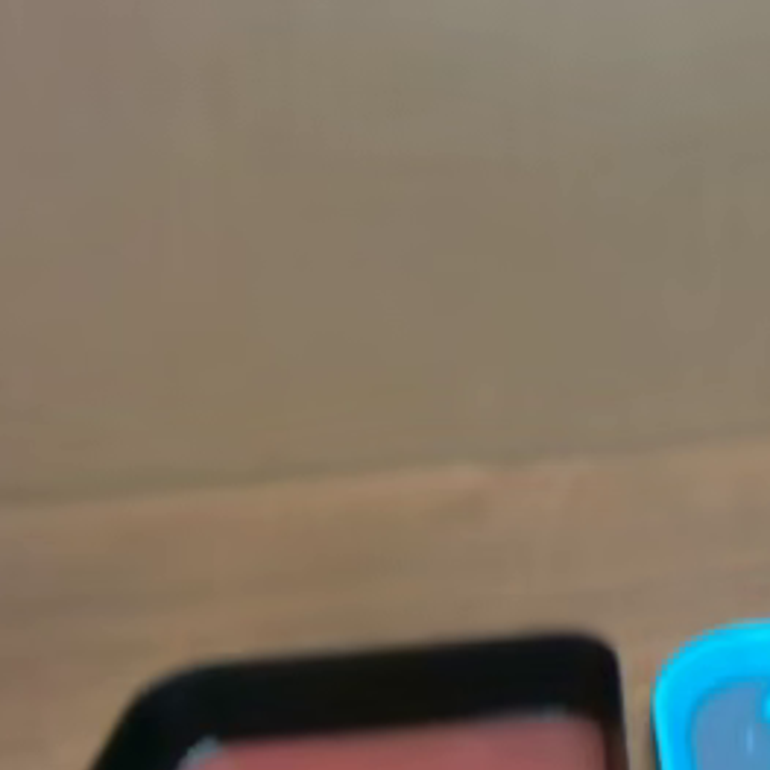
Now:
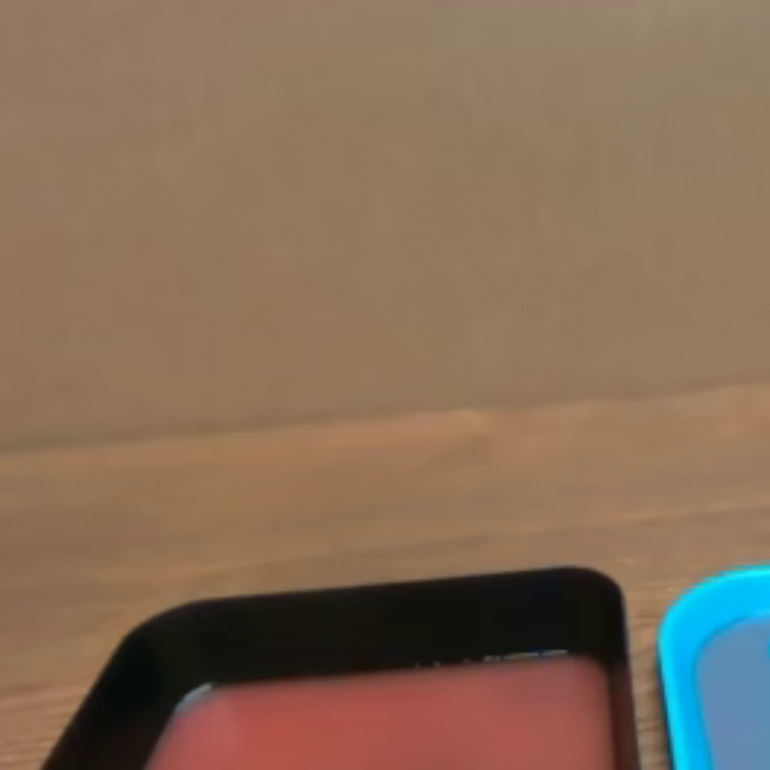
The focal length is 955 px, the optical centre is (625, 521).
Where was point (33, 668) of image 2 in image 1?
[37, 725]
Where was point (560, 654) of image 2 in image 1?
[556, 713]
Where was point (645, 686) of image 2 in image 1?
[639, 744]
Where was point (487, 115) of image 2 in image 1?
[487, 179]
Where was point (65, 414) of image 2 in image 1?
[70, 466]
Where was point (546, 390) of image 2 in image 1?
[543, 443]
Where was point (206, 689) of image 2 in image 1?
[209, 743]
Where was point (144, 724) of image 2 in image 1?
out of view
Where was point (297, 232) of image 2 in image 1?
[300, 291]
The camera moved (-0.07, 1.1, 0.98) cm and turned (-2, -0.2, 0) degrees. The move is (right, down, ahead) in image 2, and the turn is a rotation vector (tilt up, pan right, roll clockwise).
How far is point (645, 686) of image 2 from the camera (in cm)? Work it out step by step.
Same point in image 1: (639, 744)
Lens distortion: small
Corrected for the turn = (639, 744) rotated by (2, 0.2, 0) degrees = (642, 709)
Parallax in y = 709 - 686 = 23 px
Pixels from centre = 709 - 521 = 188 px
Depth = (focal length * move down - pixels from centre * move ahead) / parallax = (955 * 1.1 - 188 * 0.98) / 23 = (1050.5 - 184.24) / 23 = 866.26 / 23 = 37.7 cm
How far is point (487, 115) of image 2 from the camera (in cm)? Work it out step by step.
Same point in image 1: (487, 179)
Lens distortion: small
Corrected for the turn = (487, 179) rotated by (2, 0.2, 0) degrees = (489, 141)
Parallax in y = 141 - 115 = 26 px
Pixels from centre = 141 - 521 = -380 px
Depth = (focal length * move down - pixels from centre * move ahead) / parallax = (955 * 1.1 - (-380) * 0.98) / 26 = (1050.5 - (-372.4)) / 26 = 1422.9 / 26 = 54.7 cm
